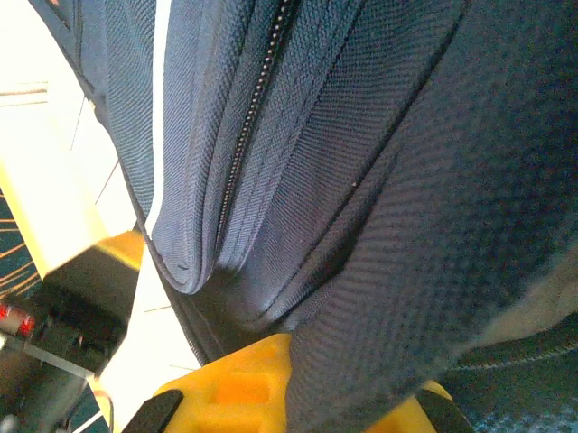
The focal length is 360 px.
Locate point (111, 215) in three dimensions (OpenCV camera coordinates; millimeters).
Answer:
(-275, -8, 550)

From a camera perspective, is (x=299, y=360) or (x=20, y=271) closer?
(x=299, y=360)

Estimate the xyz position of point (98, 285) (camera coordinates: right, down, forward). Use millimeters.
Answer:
(-124, 43, 232)

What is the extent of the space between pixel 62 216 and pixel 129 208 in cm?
21.1

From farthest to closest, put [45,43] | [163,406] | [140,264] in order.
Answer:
1. [45,43]
2. [140,264]
3. [163,406]

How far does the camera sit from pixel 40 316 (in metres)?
0.199

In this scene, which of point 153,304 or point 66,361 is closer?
point 66,361

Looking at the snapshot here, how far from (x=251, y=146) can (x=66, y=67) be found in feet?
1.649

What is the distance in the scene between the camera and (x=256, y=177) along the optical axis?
10.9cm

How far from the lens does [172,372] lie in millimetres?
600

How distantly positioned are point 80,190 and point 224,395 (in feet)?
2.155

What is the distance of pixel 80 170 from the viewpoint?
59.3cm

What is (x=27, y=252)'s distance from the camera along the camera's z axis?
1.861 feet

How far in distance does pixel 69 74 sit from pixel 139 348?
445 mm

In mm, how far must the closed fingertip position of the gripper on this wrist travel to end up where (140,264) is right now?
193

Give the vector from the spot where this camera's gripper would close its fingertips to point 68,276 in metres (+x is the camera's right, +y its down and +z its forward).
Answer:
(-0.142, 0.001, 0.132)

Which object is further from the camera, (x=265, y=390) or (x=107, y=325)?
(x=107, y=325)

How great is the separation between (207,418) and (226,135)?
2.73 inches

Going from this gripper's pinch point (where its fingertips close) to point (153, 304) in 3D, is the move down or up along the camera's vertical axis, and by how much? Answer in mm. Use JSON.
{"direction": "down", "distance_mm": 95}

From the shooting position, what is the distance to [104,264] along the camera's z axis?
0.240 metres

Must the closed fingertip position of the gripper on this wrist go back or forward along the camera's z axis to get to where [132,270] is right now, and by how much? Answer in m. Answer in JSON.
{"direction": "forward", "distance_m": 0.154}

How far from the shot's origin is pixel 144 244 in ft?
0.888

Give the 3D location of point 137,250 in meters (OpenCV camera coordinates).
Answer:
(-0.110, 0.022, 0.260)

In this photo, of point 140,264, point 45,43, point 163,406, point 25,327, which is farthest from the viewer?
point 45,43

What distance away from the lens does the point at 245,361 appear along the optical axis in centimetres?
7.3

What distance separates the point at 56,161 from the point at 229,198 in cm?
63.9

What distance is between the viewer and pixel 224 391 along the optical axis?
68 mm
